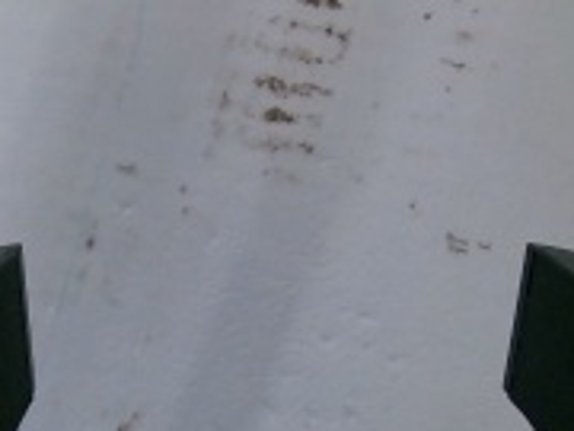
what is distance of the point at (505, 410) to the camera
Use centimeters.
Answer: about 25.6 centimeters
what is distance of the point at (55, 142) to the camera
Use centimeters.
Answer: about 26.5 centimeters
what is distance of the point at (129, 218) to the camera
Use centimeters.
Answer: about 26.3 centimeters
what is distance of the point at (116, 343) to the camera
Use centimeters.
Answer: about 26.0 centimeters
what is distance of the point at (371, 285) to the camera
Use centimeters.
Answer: about 25.9 centimeters
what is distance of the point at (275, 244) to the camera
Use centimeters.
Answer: about 26.1 centimeters
